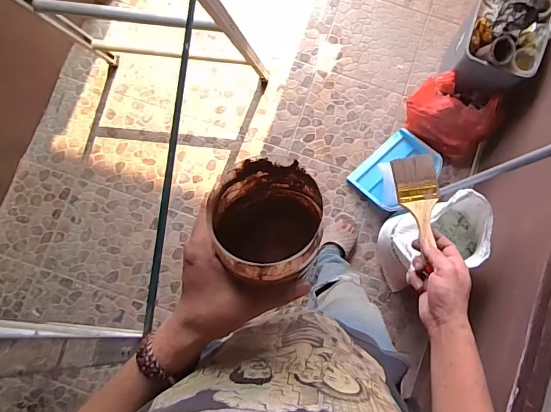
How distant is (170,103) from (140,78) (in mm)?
162

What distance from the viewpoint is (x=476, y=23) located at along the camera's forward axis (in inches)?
44.02

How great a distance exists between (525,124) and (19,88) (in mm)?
1709

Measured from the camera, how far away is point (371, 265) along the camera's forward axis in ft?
4.664

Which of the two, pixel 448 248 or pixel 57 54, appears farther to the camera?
pixel 57 54

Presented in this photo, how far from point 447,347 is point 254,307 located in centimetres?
26.8

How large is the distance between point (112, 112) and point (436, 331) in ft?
4.817

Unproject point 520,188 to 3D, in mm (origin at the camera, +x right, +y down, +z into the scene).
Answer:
(663, -48, 1014)

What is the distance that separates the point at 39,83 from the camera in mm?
1529

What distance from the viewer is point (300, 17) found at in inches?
61.14

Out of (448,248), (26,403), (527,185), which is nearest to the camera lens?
(448,248)

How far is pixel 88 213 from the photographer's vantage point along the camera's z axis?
1.526 metres

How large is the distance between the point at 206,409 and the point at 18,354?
21.7cm

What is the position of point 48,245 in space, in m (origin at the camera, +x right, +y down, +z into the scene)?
(-0.861, 0.152, 1.553)

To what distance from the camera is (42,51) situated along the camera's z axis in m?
1.476

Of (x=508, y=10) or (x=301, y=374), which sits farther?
(x=508, y=10)

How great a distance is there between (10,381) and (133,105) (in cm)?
116.4

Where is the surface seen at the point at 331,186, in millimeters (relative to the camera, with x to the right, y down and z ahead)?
(212, -74, 1457)

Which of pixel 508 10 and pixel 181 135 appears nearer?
pixel 508 10

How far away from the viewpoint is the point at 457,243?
42.23 inches

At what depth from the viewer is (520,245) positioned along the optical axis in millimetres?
984

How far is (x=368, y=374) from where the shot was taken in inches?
15.09

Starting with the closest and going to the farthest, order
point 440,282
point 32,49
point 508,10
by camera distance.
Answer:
point 440,282, point 508,10, point 32,49
